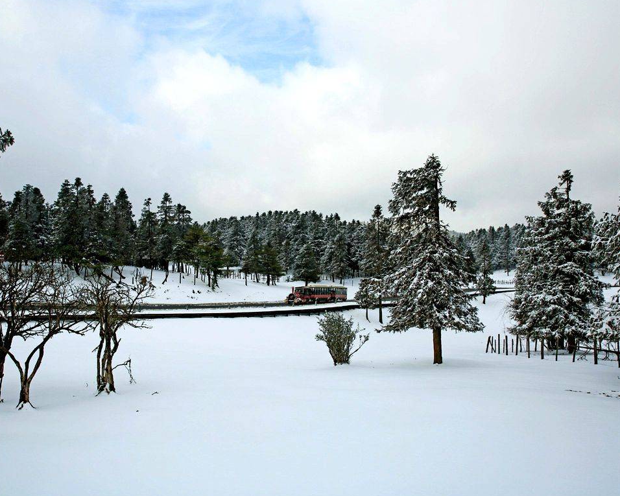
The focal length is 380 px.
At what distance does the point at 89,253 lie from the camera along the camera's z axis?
59.7 m

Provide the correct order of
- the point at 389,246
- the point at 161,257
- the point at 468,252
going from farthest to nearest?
the point at 161,257
the point at 468,252
the point at 389,246

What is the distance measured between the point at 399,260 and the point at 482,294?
5596 cm

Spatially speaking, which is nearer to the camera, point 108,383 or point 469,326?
point 108,383

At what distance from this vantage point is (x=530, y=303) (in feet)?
86.8

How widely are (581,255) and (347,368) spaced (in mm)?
18787

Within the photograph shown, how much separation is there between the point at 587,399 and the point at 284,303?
43833 mm

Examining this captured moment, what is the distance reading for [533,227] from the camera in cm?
2774

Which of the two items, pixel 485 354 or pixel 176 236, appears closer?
pixel 485 354

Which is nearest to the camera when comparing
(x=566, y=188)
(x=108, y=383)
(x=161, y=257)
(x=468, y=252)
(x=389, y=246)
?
(x=108, y=383)

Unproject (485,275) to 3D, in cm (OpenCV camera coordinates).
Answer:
(3454, 548, 7410)

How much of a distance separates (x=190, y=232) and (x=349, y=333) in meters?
53.2

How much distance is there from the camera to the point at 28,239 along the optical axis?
6045 centimetres

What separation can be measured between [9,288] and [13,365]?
1027 centimetres

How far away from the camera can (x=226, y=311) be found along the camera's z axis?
134 feet

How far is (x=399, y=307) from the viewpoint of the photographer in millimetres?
21614

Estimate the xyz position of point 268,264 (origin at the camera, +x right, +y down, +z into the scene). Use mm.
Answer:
(-8665, 3544, 79141)

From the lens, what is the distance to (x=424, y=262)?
21.4 metres

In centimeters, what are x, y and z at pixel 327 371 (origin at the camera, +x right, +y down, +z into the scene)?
(82, 589, 1792)

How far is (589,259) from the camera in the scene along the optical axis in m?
25.7

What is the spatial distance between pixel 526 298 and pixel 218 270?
54.7m

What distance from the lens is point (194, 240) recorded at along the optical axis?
6871cm

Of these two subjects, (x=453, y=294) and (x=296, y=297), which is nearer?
(x=453, y=294)
